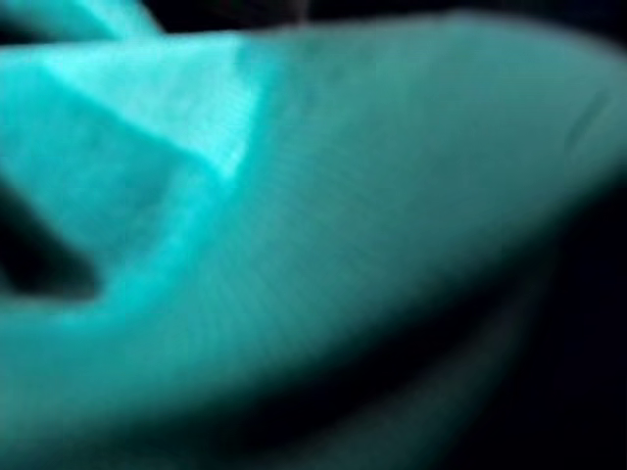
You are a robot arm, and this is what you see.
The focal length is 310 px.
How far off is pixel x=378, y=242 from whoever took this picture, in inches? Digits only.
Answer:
1.8
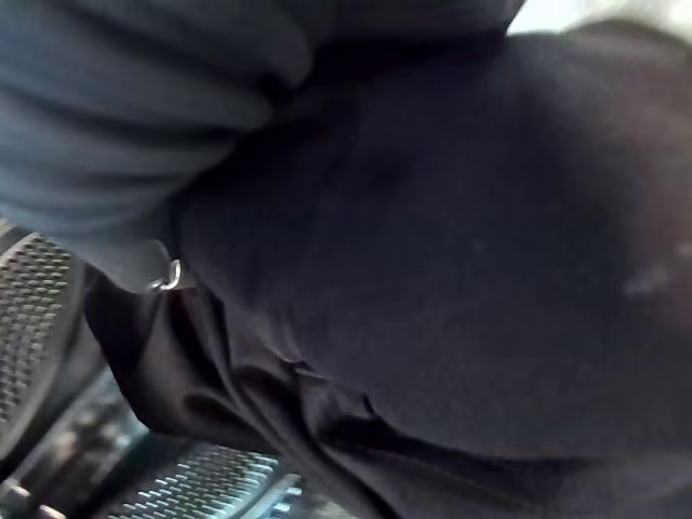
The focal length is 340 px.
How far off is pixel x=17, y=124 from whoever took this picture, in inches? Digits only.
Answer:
2.4
